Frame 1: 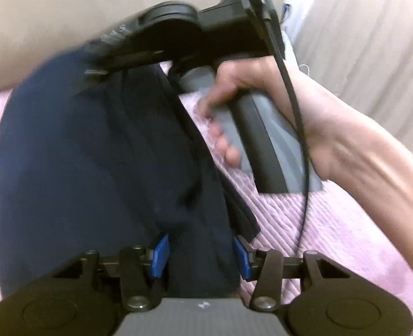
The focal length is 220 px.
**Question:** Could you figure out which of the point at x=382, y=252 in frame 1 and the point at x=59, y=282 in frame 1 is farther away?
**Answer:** the point at x=382, y=252 in frame 1

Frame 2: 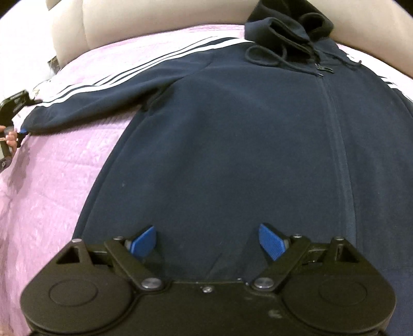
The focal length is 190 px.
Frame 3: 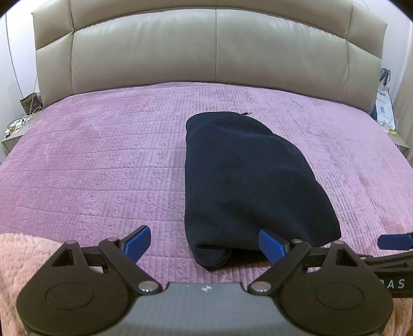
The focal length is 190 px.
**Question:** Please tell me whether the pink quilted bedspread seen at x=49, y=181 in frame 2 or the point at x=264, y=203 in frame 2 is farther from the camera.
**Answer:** the pink quilted bedspread seen at x=49, y=181 in frame 2

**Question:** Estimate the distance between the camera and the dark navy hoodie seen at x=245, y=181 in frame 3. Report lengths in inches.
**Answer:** 11 inches

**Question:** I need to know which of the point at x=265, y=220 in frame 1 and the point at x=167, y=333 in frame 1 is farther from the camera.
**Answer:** the point at x=265, y=220 in frame 1

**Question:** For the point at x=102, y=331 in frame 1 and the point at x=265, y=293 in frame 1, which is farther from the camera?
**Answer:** the point at x=265, y=293 in frame 1

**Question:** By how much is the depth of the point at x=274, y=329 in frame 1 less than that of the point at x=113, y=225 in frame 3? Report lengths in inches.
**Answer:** 11 inches

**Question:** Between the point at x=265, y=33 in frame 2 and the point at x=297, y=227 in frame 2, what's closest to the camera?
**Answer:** the point at x=297, y=227 in frame 2

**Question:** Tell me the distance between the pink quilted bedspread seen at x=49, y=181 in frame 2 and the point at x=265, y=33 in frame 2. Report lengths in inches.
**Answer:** 16 inches

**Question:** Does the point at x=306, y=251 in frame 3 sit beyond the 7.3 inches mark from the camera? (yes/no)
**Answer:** no

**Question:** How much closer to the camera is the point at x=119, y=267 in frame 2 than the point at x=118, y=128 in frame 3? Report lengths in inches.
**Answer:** 19 inches

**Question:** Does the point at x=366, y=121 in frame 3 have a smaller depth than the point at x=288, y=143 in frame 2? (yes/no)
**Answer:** no

